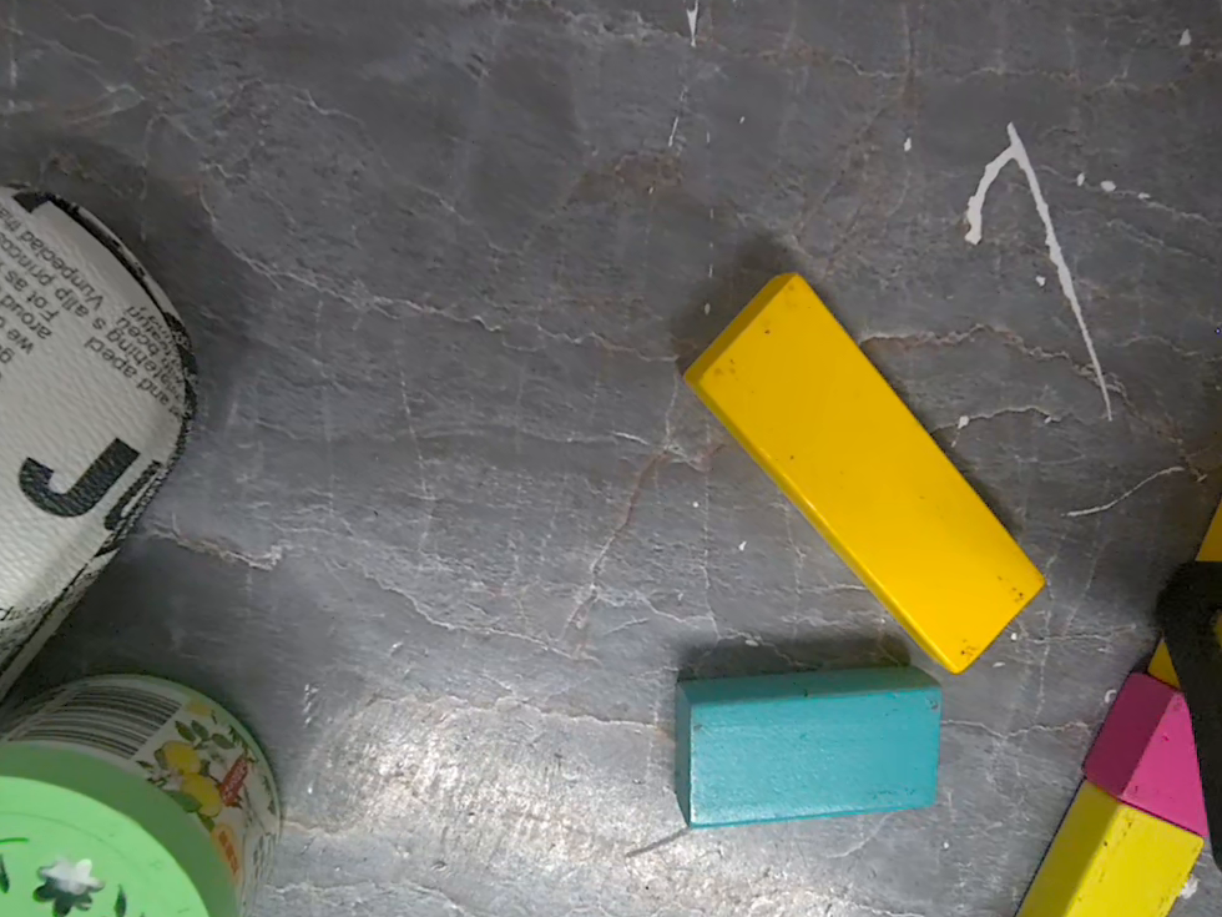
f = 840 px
Edge to edge, how wide is the lime-yellow block at (791, 382)? In centimeters, please.
roughly 3.1 centimeters

How long is the lime-yellow block at (791, 382)? In centimeters, please.
roughly 9.2 centimeters

If you stretched a string from the magenta block at (1140, 762) straight to the lime-yellow block at (791, 382), how long would it be? In centimeters, please.
roughly 12.8 centimeters

